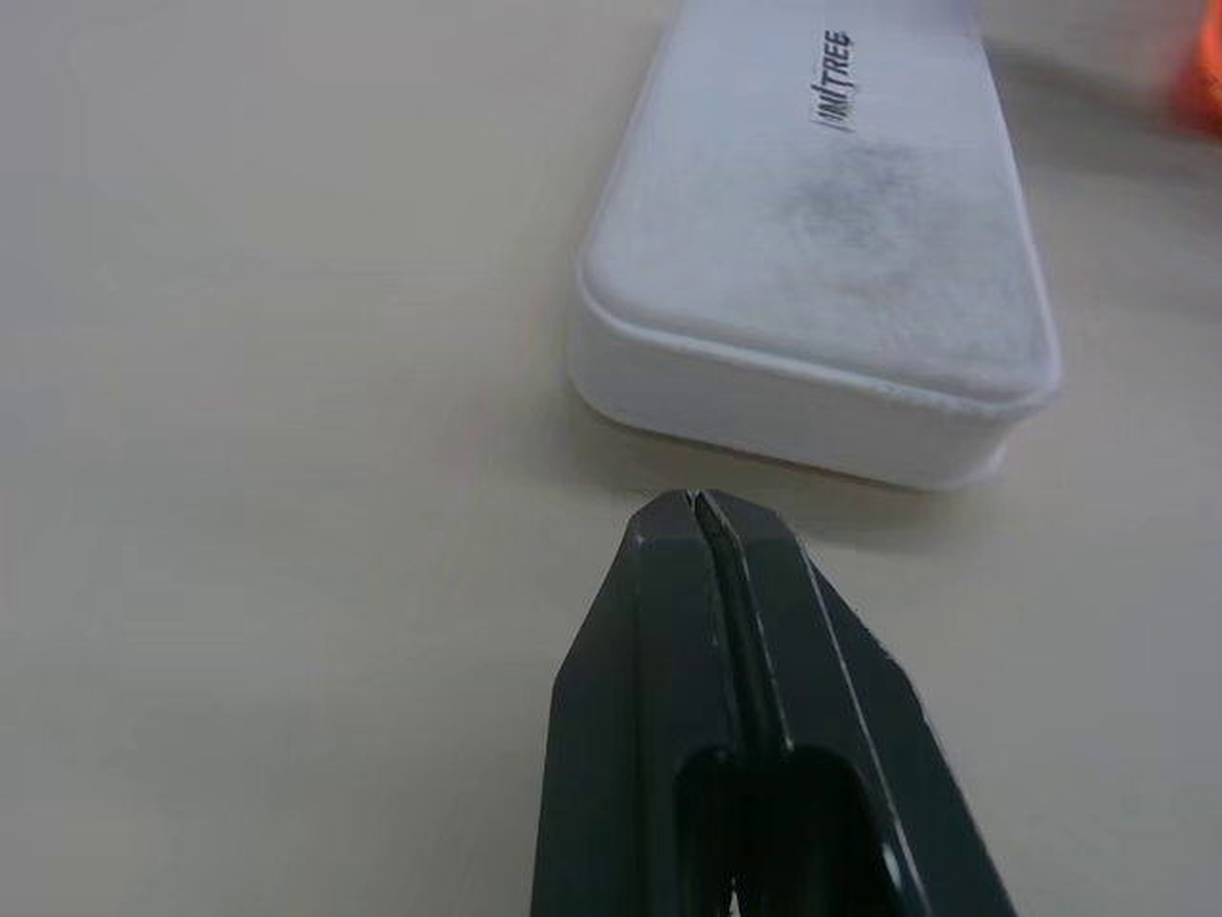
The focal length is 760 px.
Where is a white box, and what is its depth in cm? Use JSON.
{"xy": [820, 251], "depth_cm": 12.1}
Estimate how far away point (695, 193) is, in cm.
12.7
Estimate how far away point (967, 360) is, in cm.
11.1
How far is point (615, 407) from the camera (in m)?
0.125
